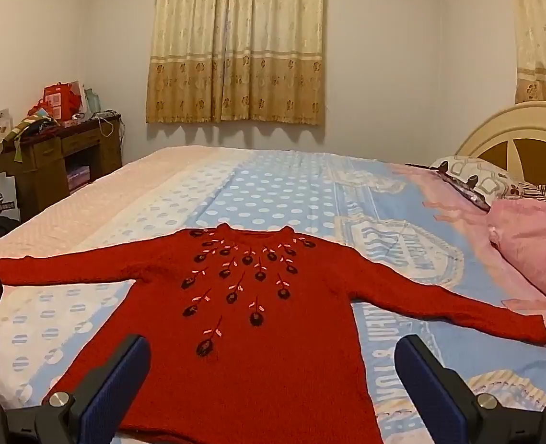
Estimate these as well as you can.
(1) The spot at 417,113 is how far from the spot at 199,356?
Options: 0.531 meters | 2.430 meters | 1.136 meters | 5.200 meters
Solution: 2.430 meters
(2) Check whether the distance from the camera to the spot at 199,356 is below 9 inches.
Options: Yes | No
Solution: No
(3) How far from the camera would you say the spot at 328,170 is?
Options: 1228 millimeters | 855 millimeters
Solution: 1228 millimeters
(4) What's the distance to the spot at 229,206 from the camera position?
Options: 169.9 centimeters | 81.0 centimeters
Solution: 81.0 centimeters
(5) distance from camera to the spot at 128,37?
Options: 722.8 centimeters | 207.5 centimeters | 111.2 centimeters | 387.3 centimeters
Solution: 207.5 centimeters
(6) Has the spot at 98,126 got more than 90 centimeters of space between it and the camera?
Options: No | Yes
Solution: Yes
